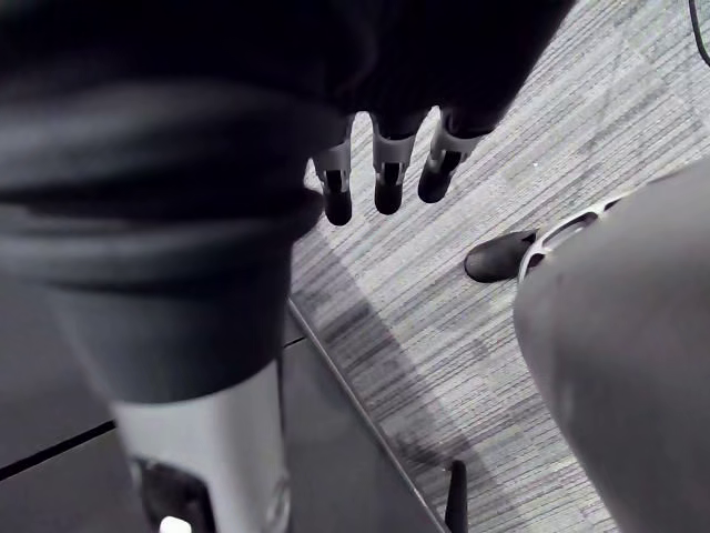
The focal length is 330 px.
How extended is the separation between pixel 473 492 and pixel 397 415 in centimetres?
18.2

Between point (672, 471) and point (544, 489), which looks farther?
point (544, 489)

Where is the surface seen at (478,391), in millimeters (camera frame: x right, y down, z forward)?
(232, 196, 583)

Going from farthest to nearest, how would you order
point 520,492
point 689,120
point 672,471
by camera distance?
point 520,492
point 689,120
point 672,471

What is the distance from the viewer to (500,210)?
1.819 ft

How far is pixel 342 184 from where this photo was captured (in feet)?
0.489

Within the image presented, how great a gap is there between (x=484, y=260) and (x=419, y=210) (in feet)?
0.464

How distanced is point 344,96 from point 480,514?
0.746m

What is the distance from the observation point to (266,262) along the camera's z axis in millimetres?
60

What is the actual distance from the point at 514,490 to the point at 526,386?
18.4 cm

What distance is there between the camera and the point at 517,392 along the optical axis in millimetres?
560

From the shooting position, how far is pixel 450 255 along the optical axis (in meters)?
0.586

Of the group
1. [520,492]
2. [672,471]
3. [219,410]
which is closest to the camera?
[219,410]

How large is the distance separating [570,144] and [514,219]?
0.446 feet

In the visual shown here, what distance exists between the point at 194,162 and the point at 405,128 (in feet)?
0.242

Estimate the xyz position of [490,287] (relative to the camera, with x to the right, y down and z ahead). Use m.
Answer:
(0.245, 0.014, 0.564)

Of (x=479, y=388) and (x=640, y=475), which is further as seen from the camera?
(x=479, y=388)

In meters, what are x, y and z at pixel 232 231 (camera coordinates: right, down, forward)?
(-0.018, -0.007, 0.052)

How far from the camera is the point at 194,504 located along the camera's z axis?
6.2 centimetres

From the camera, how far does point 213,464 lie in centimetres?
6.1

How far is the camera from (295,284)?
71.1 cm

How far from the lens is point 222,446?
0.202 feet
